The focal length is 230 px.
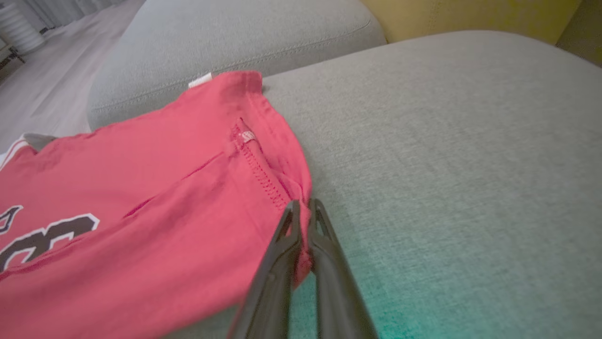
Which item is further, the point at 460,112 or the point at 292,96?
the point at 292,96

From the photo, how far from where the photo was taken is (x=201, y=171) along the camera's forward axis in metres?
0.14

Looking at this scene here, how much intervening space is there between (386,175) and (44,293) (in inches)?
7.65

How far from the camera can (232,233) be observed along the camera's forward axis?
117 mm

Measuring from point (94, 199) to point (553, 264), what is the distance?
0.27 m

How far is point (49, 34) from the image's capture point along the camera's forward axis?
235.3cm

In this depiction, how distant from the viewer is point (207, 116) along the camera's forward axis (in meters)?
0.19

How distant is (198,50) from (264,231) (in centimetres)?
39.2

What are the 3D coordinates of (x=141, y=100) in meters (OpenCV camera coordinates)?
(-0.258, -0.143, 0.369)

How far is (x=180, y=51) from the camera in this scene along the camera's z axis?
1.247ft

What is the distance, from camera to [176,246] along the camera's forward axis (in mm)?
119

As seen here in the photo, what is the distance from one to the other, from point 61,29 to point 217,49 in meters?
3.55

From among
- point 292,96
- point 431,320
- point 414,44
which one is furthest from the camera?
point 414,44

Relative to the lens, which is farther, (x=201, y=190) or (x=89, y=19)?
(x=89, y=19)

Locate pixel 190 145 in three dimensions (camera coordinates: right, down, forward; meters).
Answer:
(-0.085, -0.033, 0.177)

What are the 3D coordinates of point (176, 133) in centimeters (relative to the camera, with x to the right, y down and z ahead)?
(-10.5, -4.7, 19.5)

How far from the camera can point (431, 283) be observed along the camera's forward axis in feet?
0.34

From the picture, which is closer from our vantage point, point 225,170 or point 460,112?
point 225,170

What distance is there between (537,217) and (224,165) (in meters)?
0.17

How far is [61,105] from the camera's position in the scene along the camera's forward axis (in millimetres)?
1204

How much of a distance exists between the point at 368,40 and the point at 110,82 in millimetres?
441

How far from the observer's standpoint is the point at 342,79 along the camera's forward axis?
222 mm

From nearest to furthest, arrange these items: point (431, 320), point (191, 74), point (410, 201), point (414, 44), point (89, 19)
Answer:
point (431, 320), point (410, 201), point (414, 44), point (191, 74), point (89, 19)
